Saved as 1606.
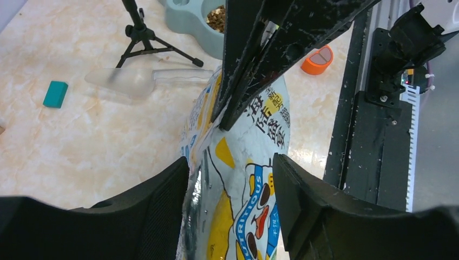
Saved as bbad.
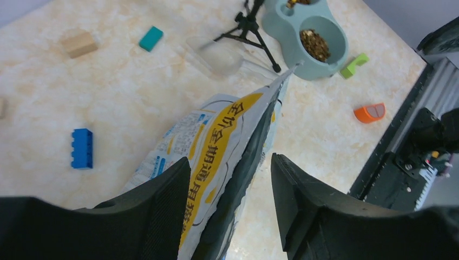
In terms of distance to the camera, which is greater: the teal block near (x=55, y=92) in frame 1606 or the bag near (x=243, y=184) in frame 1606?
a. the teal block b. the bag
a.
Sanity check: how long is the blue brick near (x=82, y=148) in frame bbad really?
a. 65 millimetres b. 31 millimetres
a.
